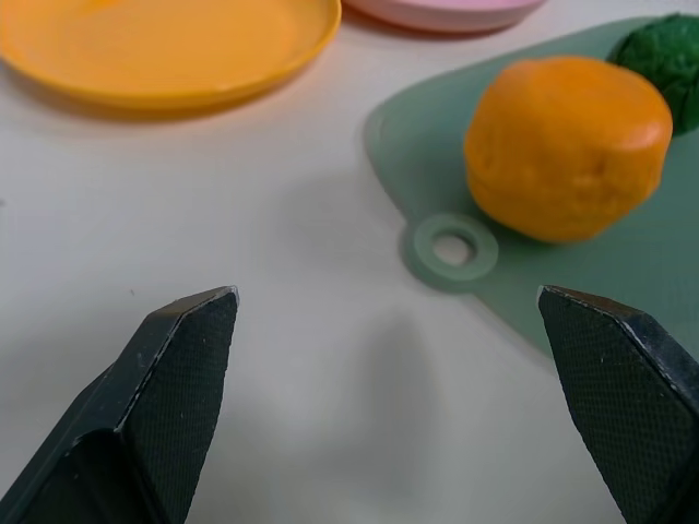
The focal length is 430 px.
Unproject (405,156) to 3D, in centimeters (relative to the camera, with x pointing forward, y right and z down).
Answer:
(21.1, 2.7, -5.3)

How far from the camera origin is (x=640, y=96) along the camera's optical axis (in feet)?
0.478

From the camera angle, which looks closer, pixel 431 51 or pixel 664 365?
pixel 664 365

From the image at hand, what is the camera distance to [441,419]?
138 mm

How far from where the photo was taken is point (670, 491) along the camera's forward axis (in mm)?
61

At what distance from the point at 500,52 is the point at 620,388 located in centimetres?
26.6

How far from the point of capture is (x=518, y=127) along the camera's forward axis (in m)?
0.144

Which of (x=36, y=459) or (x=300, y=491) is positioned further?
(x=300, y=491)

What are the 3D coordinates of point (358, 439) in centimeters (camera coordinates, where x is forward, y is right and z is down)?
(13.4, 0.3, 5.5)

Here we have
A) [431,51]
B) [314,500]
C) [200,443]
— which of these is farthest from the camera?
[431,51]

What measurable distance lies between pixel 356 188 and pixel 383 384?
0.094 meters

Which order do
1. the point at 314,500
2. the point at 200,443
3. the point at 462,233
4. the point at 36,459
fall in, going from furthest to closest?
1. the point at 462,233
2. the point at 314,500
3. the point at 200,443
4. the point at 36,459

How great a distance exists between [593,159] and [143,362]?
13.9cm

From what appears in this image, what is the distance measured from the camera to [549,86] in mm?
147

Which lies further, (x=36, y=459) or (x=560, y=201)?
(x=560, y=201)

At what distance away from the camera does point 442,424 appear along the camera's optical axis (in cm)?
13.7

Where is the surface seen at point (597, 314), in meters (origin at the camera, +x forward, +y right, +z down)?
(0.078, 0.045, 0.009)

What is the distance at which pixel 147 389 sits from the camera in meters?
0.062

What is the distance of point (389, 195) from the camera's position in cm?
19.6

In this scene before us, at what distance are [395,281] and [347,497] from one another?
0.259 ft

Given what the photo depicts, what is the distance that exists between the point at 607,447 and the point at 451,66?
247 mm

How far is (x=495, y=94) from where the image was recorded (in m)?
0.154
